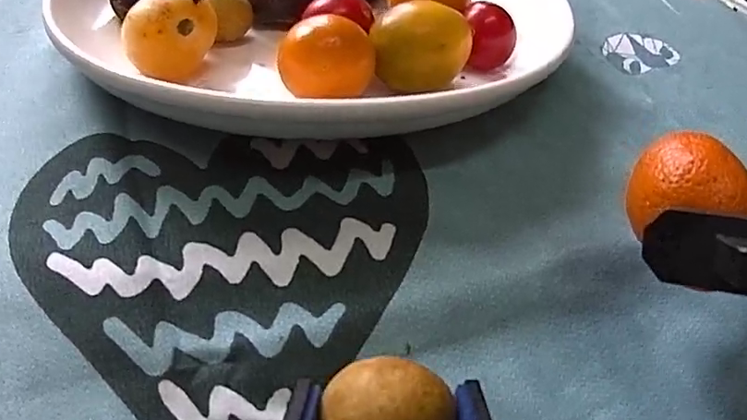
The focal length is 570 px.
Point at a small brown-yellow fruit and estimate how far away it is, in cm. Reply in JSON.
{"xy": [386, 417], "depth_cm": 10.8}
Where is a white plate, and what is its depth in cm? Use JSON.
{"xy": [533, 71], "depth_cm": 19.7}
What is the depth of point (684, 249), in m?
0.122
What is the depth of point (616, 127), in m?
0.240
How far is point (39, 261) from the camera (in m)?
0.153
